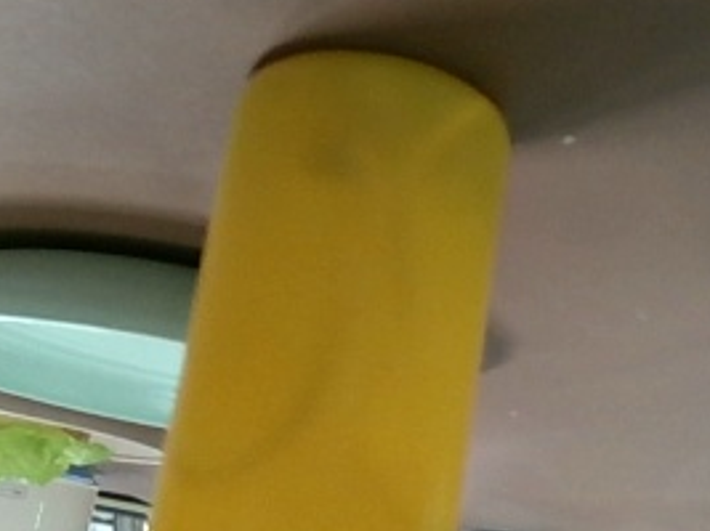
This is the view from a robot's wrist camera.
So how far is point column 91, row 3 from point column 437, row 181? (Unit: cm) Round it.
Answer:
Approximately 6 cm
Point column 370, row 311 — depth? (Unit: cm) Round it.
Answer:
Approximately 14 cm
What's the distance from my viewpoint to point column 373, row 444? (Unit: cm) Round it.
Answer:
Approximately 14 cm
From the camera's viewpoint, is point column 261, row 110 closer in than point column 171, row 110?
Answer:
Yes
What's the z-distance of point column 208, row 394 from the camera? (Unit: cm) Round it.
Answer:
Approximately 14 cm
